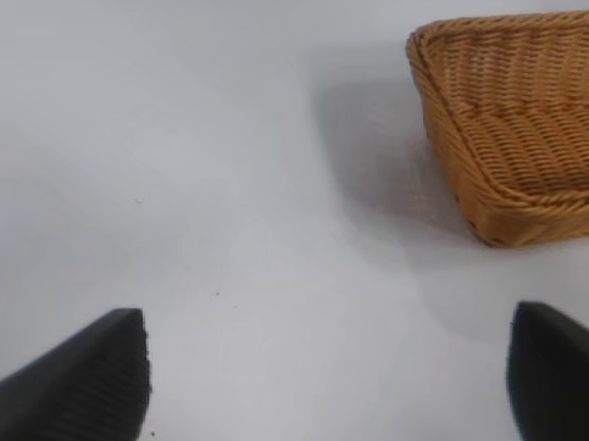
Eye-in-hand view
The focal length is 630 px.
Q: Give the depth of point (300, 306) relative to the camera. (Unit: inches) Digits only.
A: 16.5
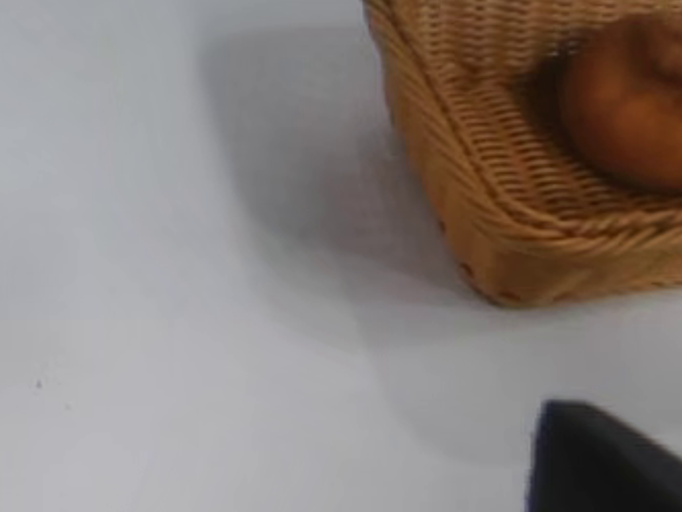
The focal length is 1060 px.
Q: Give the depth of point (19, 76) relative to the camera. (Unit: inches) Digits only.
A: 20.5
